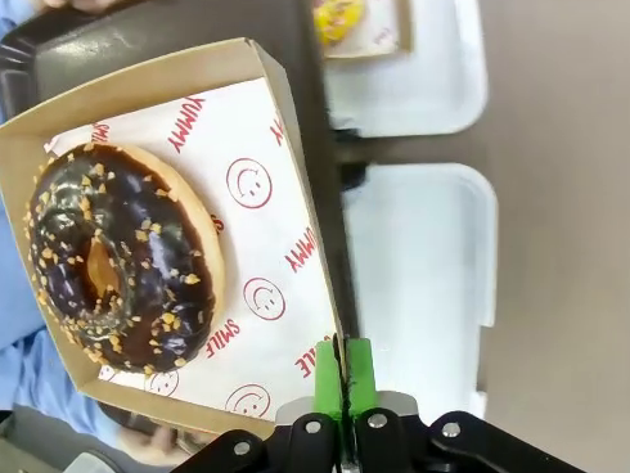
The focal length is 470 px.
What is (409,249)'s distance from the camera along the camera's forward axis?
19.78 inches

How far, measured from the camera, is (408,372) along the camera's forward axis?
564mm

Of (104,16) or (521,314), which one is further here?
(521,314)

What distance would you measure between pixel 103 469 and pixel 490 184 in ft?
10.306

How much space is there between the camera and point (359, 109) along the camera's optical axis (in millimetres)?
449

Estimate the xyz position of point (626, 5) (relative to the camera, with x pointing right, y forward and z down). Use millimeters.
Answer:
(307, 344, -224)

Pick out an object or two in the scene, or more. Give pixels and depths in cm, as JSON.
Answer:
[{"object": "chocolate donut", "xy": [124, 258], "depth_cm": 13.9}, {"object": "box", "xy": [259, 234], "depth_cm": 14.7}]

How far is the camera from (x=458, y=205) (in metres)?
0.464

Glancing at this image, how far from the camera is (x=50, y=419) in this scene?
2.824 meters

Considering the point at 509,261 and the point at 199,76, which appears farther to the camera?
the point at 509,261

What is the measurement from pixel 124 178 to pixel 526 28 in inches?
16.10

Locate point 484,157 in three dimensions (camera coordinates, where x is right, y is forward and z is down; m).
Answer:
(0.172, 0.448, -0.080)

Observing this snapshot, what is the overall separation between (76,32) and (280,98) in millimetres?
282

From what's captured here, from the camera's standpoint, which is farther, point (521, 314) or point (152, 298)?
point (521, 314)

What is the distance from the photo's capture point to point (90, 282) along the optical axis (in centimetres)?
15.2

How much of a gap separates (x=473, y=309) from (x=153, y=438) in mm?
362

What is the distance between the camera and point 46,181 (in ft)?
0.470

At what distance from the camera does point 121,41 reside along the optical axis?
0.300 metres
